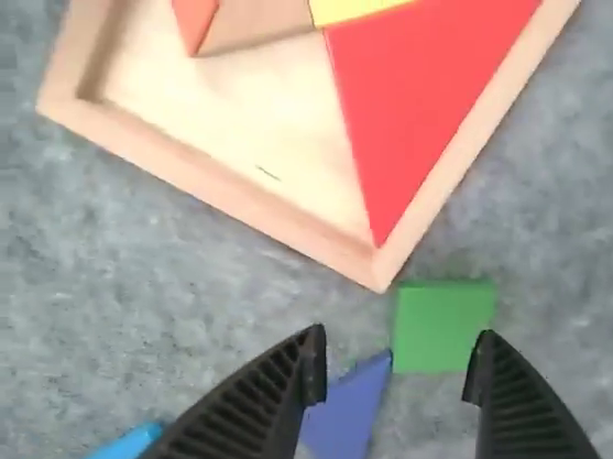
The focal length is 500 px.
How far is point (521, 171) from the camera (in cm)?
16.8
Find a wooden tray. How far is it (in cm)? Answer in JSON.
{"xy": [210, 190], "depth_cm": 15.9}
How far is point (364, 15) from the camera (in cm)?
14.2
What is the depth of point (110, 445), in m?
0.20
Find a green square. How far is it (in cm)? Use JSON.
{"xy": [442, 324], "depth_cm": 18.1}
